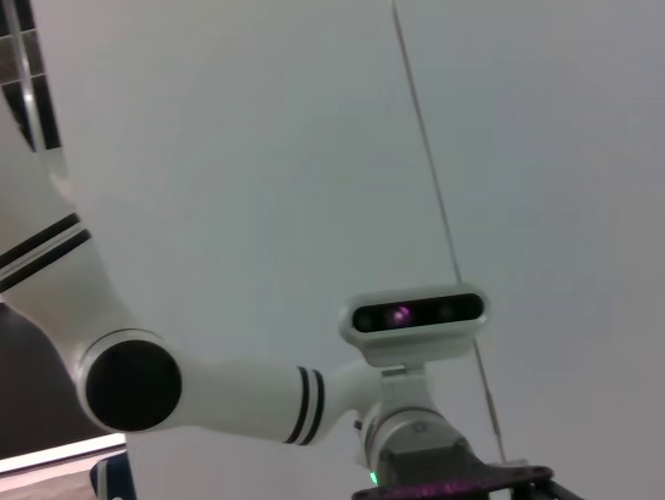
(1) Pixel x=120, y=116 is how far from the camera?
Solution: 32.3 inches or so.
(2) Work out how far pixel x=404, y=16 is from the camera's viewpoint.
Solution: 32.3 inches.
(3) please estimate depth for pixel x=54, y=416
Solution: 143.7 inches from the camera.
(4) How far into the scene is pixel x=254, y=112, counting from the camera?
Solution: Roughly 32.3 inches.
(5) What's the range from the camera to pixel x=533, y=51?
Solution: It's about 32.2 inches away.
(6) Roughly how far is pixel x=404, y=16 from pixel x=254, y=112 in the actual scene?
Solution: My estimate is 7.8 inches.
